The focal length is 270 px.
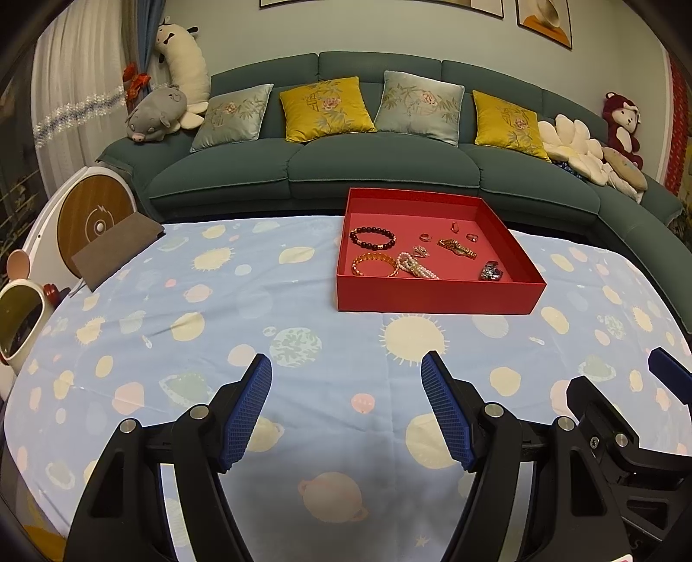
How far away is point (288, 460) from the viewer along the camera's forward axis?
17.2 centimetres

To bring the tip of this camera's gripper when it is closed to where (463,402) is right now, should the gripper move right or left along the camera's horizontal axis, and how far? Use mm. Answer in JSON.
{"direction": "right", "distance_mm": 38}

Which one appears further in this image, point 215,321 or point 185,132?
point 185,132

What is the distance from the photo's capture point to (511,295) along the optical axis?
0.840ft

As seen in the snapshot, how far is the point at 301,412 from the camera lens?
0.204 m

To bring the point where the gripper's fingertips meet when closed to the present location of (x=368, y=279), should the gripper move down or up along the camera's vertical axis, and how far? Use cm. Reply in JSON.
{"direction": "up", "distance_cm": 4.6}

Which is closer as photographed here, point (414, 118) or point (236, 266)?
point (236, 266)

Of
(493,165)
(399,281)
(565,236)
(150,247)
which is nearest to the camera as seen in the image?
(399,281)

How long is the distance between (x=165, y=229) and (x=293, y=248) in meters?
0.328

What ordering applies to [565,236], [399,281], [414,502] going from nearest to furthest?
[414,502], [399,281], [565,236]

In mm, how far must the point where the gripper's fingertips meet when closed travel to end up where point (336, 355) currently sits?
120

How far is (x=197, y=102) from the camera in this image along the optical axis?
1.162 meters

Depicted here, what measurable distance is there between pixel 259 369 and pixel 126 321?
32.0 cm

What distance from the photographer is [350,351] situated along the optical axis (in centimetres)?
25.0

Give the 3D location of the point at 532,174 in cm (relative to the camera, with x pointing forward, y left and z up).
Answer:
(81.5, -74.5, 47.0)

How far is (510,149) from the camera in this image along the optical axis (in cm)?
98.8

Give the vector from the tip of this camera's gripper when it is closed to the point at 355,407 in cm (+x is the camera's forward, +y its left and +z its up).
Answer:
(7.6, -0.7, -6.2)

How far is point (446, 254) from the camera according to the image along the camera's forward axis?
368mm

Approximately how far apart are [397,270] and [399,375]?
142mm

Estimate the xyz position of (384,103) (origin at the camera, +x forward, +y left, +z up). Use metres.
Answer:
(1.083, -0.183, 0.925)

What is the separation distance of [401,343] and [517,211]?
94.1 cm

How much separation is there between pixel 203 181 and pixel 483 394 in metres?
1.110

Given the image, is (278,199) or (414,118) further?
(414,118)

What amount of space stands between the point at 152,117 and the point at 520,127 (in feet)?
5.819

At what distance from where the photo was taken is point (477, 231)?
41.8 cm

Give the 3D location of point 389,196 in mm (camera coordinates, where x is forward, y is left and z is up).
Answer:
(432, -70, 160)

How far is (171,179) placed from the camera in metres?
0.905
